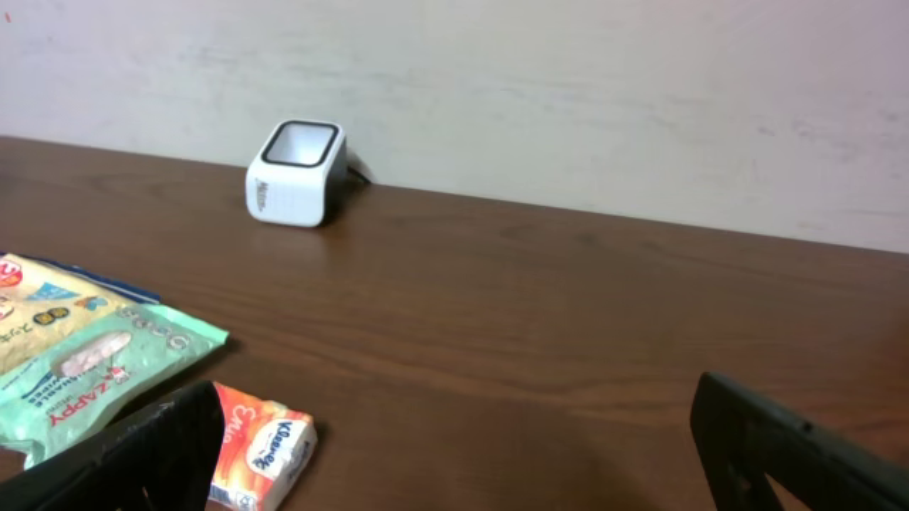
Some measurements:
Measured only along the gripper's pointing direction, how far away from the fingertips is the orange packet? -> About 11.4 cm.
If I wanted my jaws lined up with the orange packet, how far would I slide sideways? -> My estimate is 9.8 cm left.
